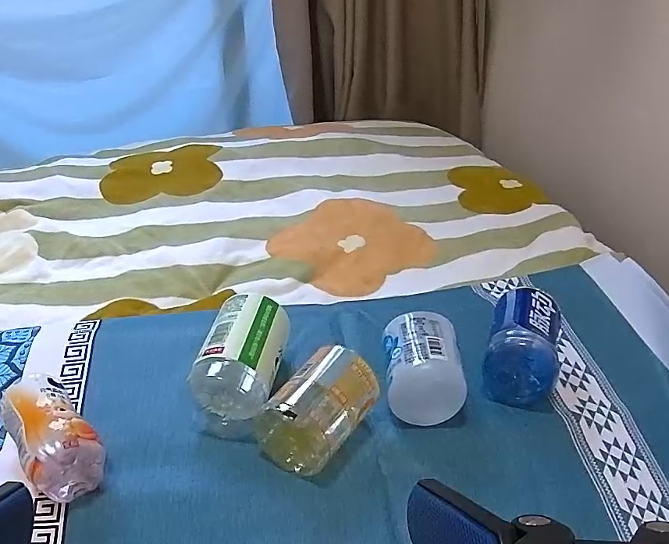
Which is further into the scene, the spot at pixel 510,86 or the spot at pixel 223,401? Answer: The spot at pixel 510,86
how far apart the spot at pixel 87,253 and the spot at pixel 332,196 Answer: 488 mm
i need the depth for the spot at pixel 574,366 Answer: 515 mm
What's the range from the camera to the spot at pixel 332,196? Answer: 1163 mm
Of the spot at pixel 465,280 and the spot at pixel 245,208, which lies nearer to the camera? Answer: The spot at pixel 465,280
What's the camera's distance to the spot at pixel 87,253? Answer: 995 mm
